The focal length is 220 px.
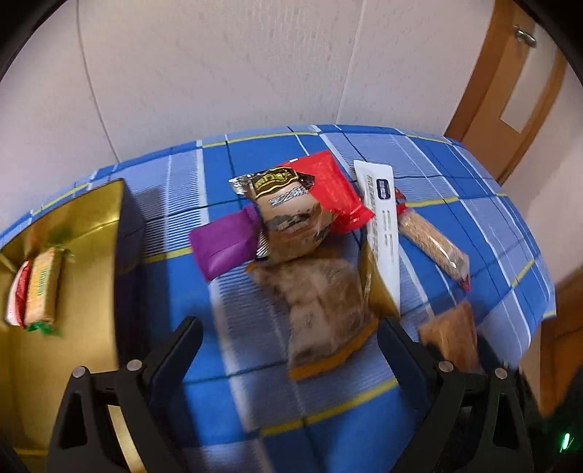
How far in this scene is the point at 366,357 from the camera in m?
0.149

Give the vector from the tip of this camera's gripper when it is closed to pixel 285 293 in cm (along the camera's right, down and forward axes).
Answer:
(-0.2, -0.9, 1.5)

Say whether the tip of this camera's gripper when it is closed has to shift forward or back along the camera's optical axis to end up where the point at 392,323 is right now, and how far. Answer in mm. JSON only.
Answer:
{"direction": "back", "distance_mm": 35}

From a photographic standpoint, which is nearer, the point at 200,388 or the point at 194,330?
the point at 194,330

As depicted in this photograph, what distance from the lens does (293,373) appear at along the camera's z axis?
0.134 m

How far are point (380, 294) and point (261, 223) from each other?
108mm

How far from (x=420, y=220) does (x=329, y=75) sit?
0.897 feet

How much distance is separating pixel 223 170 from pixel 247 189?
2.28 inches

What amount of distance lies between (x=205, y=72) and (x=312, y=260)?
29.0 centimetres

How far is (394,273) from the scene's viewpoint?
0.173 metres

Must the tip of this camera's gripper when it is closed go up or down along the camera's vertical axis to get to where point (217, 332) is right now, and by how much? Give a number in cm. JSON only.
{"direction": "down", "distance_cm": 2.3}

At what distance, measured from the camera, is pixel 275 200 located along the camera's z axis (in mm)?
173

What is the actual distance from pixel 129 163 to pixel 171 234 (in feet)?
0.549

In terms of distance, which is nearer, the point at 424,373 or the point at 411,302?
the point at 424,373

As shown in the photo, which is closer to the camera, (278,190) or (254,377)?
(254,377)

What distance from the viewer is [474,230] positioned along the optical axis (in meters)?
0.233

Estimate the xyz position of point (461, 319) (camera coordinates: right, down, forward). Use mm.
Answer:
(145, 56, 142)

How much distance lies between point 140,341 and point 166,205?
14.1 cm

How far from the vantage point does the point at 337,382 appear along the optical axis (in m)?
0.139

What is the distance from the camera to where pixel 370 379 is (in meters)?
0.140

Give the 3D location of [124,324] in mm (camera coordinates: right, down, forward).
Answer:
(-104, 45, 108)

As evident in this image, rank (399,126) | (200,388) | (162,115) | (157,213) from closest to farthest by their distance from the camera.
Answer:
(200,388) → (157,213) → (162,115) → (399,126)

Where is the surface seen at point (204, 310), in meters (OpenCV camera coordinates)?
(-0.065, 0.043, 0.158)

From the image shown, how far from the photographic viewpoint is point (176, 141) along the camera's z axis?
29.1 cm

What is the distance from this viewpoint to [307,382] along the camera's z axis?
138 mm

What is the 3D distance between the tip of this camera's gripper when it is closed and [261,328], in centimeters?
3.8

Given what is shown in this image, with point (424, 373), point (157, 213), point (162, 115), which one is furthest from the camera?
point (162, 115)
